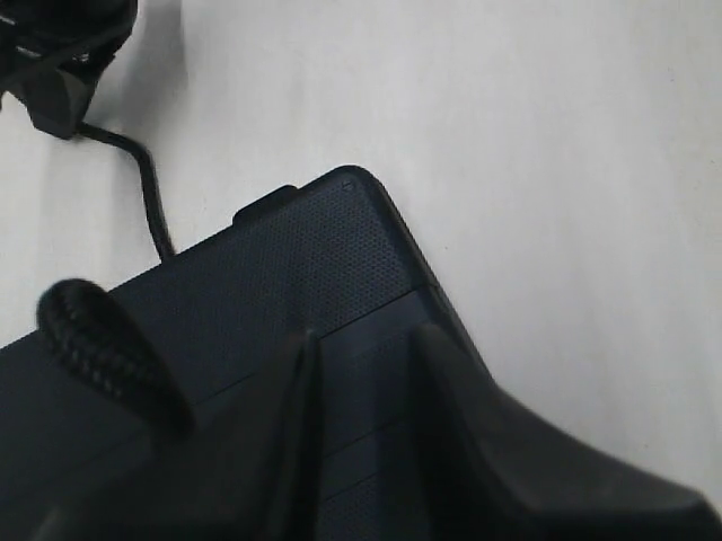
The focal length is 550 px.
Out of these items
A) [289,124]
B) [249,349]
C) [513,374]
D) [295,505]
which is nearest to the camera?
[295,505]

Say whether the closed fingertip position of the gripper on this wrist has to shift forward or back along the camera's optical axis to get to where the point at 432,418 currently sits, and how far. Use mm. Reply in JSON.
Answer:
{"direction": "back", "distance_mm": 26}

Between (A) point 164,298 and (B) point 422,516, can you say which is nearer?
(B) point 422,516

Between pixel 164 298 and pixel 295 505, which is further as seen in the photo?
pixel 164 298

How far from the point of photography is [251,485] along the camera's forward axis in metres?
0.061

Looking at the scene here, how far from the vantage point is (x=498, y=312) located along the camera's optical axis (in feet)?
0.841

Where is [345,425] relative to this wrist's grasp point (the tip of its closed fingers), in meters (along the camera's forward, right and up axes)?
(0.083, -0.006, -0.034)

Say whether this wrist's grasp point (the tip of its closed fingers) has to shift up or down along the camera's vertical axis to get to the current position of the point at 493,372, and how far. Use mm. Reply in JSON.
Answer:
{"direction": "down", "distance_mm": 25}

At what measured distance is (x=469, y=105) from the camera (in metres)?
0.289

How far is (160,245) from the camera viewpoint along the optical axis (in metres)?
0.295

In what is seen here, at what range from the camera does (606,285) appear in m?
0.251

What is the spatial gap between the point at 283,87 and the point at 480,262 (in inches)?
5.81

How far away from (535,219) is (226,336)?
0.498 ft

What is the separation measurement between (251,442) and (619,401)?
209mm

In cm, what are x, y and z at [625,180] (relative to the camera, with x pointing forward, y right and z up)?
(26.3, 12.5, 3.0)

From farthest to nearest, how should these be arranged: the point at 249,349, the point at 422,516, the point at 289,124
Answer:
the point at 289,124 > the point at 249,349 > the point at 422,516

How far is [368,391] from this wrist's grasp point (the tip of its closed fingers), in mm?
88

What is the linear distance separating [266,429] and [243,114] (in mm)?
263

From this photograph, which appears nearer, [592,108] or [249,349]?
[249,349]

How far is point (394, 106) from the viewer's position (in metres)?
0.297

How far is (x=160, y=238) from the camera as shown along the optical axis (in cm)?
29.7

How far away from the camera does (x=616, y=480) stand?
5.9 cm

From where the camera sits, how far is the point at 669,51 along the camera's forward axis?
277 mm

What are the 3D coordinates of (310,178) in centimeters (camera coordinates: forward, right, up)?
(29.4, -2.6, 3.6)

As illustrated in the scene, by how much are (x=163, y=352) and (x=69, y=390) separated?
0.041 m

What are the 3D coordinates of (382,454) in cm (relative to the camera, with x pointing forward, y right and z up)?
(19.8, 0.9, -7.4)

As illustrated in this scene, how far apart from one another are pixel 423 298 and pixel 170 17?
24.9cm
